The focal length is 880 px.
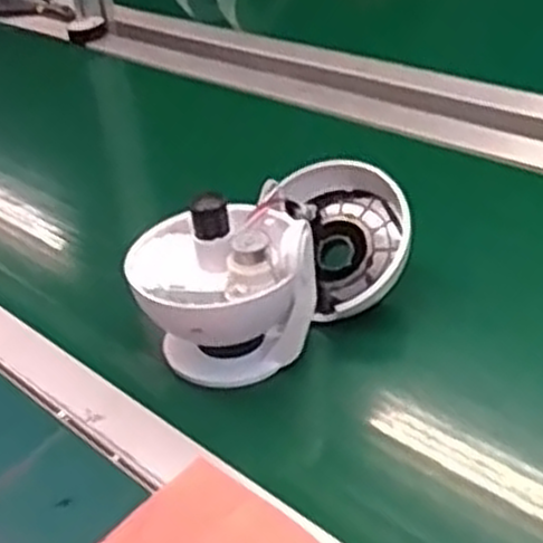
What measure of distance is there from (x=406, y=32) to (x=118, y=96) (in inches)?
46.73

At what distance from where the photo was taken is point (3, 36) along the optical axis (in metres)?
1.292

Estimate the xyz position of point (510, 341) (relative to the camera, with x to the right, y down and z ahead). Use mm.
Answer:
(215, 65, 828)

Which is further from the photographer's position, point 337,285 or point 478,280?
point 478,280

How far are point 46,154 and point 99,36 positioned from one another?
0.243m

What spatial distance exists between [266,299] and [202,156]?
82.8 cm

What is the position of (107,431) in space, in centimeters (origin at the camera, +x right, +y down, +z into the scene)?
(-10.6, 10.4, 55.8)

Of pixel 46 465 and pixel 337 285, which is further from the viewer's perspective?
pixel 337 285

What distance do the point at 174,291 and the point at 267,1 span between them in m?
1.171

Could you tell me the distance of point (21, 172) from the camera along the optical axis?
136.2 cm

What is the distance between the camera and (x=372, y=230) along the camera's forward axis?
64.9 cm

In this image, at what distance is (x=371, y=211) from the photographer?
2.141ft

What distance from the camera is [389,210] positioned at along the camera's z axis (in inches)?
25.16

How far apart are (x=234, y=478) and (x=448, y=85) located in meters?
0.544

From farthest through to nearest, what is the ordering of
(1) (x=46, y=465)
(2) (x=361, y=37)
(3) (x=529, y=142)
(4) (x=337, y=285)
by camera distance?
(2) (x=361, y=37), (3) (x=529, y=142), (4) (x=337, y=285), (1) (x=46, y=465)

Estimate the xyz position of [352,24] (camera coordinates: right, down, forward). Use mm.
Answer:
(189, -591, 2202)

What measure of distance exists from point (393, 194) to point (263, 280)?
5.56 inches

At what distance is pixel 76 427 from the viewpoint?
0.558 metres

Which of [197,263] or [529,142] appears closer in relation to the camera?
[197,263]

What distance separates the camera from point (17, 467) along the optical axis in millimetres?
540

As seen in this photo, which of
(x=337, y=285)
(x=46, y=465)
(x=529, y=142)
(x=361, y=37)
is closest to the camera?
(x=46, y=465)

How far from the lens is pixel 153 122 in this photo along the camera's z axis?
131.1 centimetres

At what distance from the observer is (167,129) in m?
1.322
